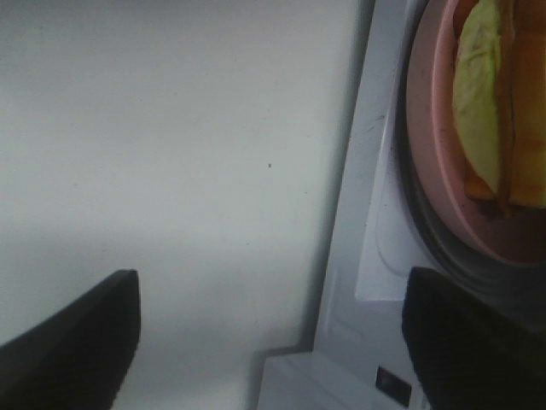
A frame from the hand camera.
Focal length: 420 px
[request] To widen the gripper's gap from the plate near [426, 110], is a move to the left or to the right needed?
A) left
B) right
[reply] A
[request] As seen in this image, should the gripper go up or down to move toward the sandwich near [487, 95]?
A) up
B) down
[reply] A
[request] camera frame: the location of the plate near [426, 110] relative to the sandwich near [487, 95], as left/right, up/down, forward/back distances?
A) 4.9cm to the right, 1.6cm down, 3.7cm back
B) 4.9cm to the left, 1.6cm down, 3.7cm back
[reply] B
